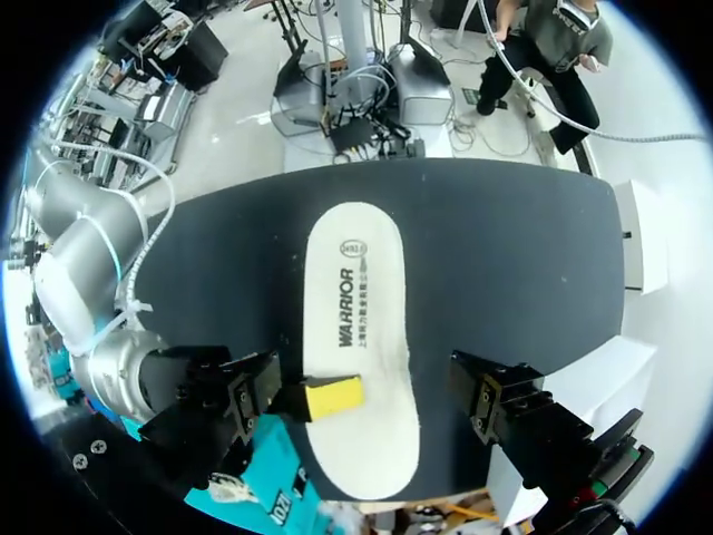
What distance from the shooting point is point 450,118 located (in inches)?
39.83

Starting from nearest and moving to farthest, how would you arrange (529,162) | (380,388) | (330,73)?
(380,388)
(330,73)
(529,162)

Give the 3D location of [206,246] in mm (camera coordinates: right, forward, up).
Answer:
(-280, 353, 48)

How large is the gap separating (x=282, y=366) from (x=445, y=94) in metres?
1.06

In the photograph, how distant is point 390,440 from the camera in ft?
0.48

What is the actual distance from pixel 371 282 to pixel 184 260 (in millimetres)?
407

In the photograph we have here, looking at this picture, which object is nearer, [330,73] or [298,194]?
[298,194]

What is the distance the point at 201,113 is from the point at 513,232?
203.0 centimetres

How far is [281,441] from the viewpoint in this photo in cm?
31.8

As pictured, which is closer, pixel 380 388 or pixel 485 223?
pixel 380 388

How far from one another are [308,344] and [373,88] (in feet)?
3.58

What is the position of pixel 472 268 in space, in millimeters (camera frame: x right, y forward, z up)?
(161, 319, 8)

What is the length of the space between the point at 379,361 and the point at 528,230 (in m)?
0.33

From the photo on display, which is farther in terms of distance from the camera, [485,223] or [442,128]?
[442,128]

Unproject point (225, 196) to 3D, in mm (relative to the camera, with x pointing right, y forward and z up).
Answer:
(-242, 349, 135)

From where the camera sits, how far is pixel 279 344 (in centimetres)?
34.5

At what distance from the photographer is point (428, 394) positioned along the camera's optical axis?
0.33m

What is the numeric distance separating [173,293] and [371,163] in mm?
451

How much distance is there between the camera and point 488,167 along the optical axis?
0.31 metres

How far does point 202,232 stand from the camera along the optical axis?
355 mm

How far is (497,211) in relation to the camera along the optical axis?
1.029 ft

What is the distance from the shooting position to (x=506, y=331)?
316 mm

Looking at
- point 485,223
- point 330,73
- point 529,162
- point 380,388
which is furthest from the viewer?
point 529,162
